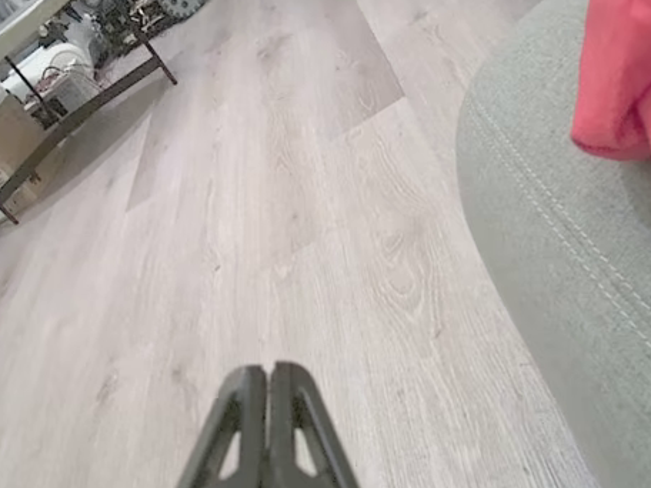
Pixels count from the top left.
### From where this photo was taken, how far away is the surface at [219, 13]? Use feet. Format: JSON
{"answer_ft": 9.1}

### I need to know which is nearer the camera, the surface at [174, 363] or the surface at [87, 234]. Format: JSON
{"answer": "surface at [174, 363]"}

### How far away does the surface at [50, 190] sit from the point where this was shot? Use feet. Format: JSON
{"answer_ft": 7.6}

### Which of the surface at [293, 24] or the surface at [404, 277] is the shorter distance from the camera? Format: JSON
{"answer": "surface at [404, 277]"}

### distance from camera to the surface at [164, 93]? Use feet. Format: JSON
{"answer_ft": 7.7}

